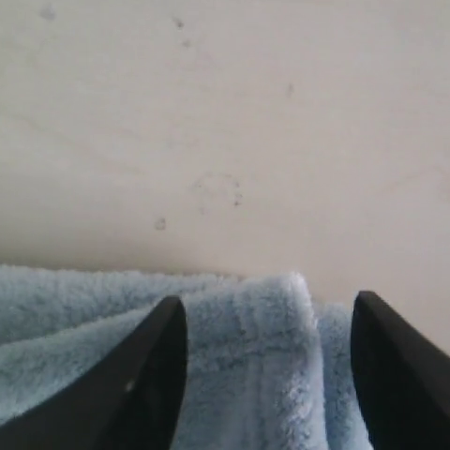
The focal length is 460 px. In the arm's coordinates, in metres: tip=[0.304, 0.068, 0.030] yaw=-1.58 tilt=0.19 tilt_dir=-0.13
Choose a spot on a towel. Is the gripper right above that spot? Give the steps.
Towel: pixel (250, 365)
Where the gripper would land: (264, 301)
Gap right in the image ≈ -0.004 m
Gap up in the image ≈ -0.019 m
Image right, in the arm's axes = (cos(yaw), sin(yaw)) = (cos(-1.58), sin(-1.58)) = (-0.009, -1.000)
Image up, in the arm's axes = (-sin(yaw), cos(yaw)) = (1.000, -0.009)
Move = gap right * image right + gap up * image up = -0.004 * (-0.009, -1.000) + (-0.019) * (1.000, -0.009) = (-0.019, 0.004) m
Target = tip + move = (0.304, 0.068) + (-0.019, 0.004) = (0.285, 0.072) m
Distance to move = sqrt((-0.019)^2 + 0.004^2) = 0.019 m
Lined up (within 0.02 m)? 0.019 < 0.02, so yes
